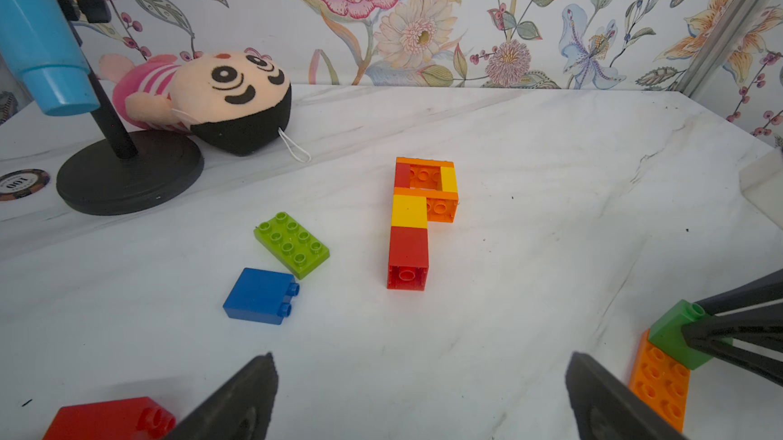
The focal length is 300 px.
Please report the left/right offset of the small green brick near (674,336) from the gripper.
Around 179 mm to the right.

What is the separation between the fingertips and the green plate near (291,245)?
Approximately 197 mm.

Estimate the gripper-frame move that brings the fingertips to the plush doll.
It needs 192 mm to the left, 41 mm up and 237 mm forward.

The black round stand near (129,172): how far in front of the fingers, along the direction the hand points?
204 mm or so.

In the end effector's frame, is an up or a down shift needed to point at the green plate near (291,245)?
In the gripper's own frame, the vertical direction toward the green plate near (291,245) is down.

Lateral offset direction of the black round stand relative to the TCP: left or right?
From what I can see, left.

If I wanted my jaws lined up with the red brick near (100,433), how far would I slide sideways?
It comes to 157 mm to the left.

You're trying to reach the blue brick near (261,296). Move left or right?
Left, as far as I can tell.

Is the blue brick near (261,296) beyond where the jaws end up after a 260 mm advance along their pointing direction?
no

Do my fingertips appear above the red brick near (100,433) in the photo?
Yes.

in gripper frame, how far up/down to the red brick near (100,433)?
In the end effector's frame, the vertical correction needed to align with the red brick near (100,433) is 74 mm down.

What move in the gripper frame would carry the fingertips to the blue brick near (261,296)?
The TCP reaches the blue brick near (261,296) after a tool-frame translation of 117 mm to the left, 69 mm down and 105 mm forward.

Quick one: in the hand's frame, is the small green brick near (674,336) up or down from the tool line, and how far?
In the end effector's frame, the vertical correction needed to align with the small green brick near (674,336) is 91 mm down.

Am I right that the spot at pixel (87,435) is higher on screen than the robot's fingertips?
No.

